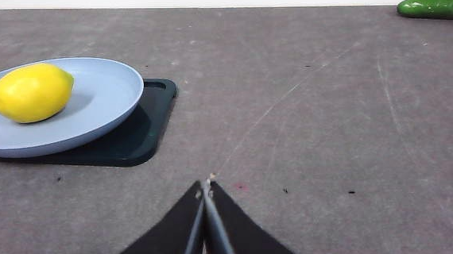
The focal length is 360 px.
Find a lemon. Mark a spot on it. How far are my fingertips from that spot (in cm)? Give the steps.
Where the fingertips would meet: at (207, 207), depth ≈ 12.3 cm
Lemon: at (32, 92), depth ≈ 34.9 cm
Ahead = object depth - fingertip depth = 34.9 - 12.3 = 22.6 cm
Right of the fingertips ≈ -16.9 cm
Down from the fingertips ≈ -5.8 cm
Straight-line distance = √(ahead² + right² + down²) = √(22.6² + (-16.9)² + (-5.8)²) = 28.8 cm
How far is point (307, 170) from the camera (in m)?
0.32
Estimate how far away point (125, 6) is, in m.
0.78
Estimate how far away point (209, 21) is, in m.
0.69
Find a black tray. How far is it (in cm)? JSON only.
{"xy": [130, 144], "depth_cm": 35.1}
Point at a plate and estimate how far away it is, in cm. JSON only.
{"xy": [107, 86], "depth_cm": 43.2}
